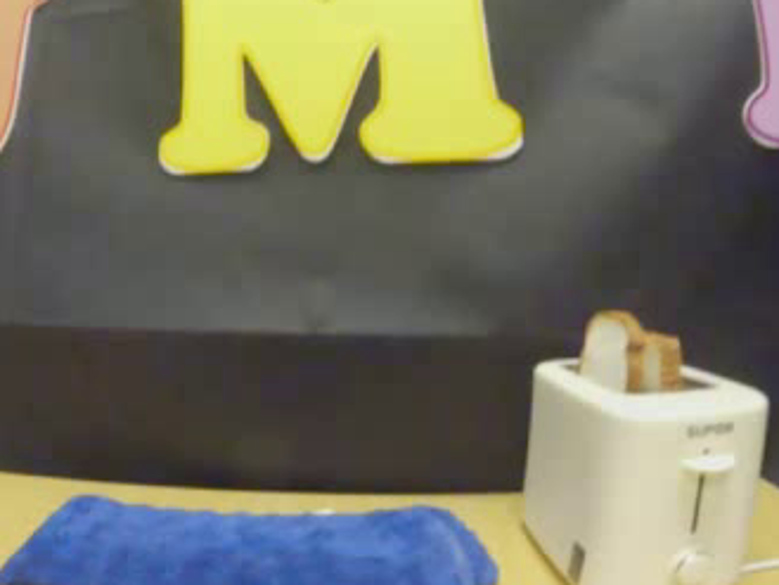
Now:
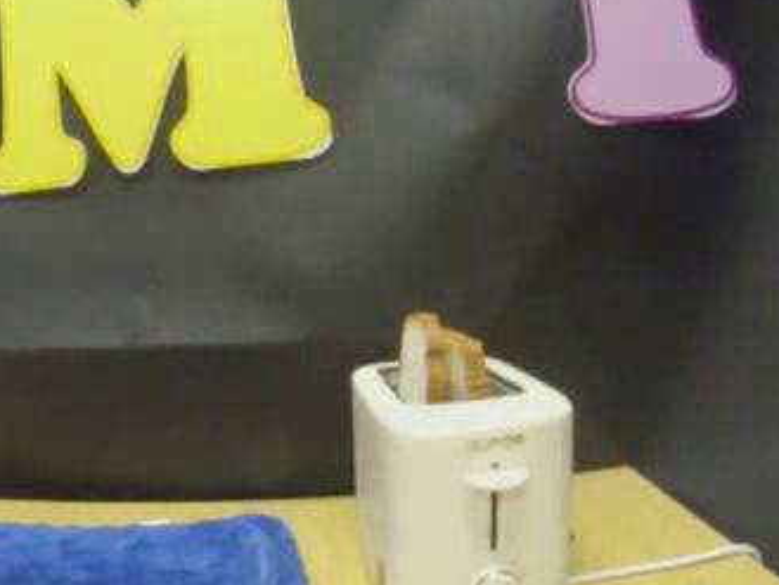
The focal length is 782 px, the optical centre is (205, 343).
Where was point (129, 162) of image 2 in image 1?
[315, 150]
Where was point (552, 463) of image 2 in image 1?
[749, 452]
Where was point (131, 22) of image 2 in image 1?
[323, 12]
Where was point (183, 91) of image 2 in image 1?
[375, 84]
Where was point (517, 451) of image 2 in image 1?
[726, 438]
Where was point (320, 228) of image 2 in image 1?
[504, 227]
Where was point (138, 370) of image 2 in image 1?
[312, 357]
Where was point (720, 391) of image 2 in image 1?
out of view
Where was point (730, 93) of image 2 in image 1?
out of view
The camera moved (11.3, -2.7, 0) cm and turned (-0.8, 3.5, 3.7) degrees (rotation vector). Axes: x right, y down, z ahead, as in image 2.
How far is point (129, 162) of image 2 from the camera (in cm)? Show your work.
In image 1: (315, 150)
Lens distortion: too large to triangulate
Estimated depth ≈ 67.5 cm
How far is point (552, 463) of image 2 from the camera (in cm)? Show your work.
In image 1: (749, 452)
Lens distortion: too large to triangulate
Estimated depth ≈ 39.9 cm
